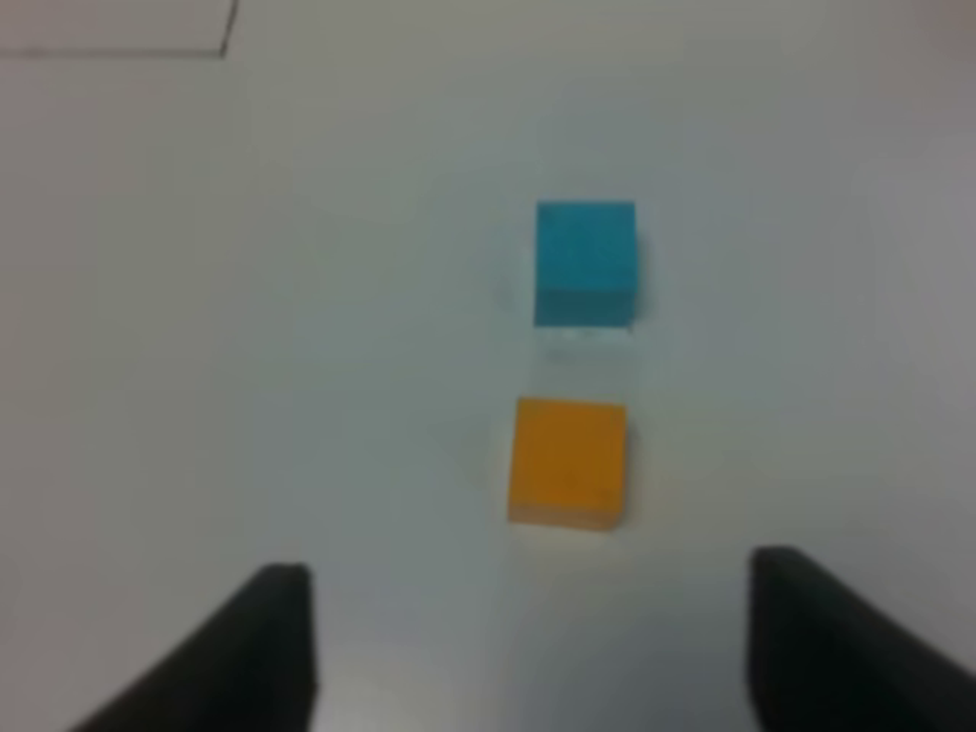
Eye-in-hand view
Which direction, right or left, would the blue cube at pixel 584,240 travel in this view if relocated to the gripper's other side?
Answer: left
Relative to the gripper in the camera image, which side does the blue cube at pixel 584,240 occupy, right or left?
Answer: right
